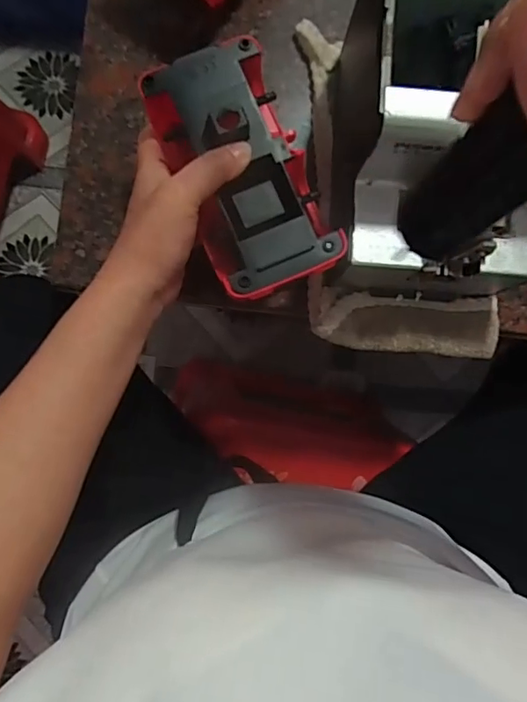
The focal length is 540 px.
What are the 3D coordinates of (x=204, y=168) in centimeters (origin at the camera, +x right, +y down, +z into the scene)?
(-3.4, -10.4, 31.1)

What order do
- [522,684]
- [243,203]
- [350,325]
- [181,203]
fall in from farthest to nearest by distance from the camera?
[350,325] > [243,203] > [181,203] > [522,684]

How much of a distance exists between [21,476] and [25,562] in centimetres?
4.6

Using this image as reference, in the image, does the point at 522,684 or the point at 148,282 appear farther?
the point at 148,282

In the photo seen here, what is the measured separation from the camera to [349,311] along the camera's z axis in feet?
1.307

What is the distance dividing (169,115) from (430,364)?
2.840 ft

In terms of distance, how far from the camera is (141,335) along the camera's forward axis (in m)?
0.331

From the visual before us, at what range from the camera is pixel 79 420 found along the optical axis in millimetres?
302

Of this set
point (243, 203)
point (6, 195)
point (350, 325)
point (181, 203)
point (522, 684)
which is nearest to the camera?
point (522, 684)

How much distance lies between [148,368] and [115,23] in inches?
28.05

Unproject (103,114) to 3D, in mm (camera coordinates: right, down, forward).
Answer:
(-122, -180, 415)

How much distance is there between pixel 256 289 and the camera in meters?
0.329

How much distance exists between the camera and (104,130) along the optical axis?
0.416 m

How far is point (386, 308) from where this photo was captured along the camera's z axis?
1.336 ft

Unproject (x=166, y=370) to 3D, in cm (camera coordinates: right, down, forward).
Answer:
(-19.1, 3.9, 107.3)

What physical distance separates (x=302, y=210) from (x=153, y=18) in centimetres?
22.4

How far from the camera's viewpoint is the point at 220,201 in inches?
13.00

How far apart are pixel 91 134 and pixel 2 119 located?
0.628 meters

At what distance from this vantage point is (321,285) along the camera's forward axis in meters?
0.409

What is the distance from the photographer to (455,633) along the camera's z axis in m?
0.174

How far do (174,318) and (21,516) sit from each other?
0.782 meters

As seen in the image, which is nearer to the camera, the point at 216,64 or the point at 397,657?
the point at 397,657

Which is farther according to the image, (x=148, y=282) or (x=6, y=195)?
(x=6, y=195)
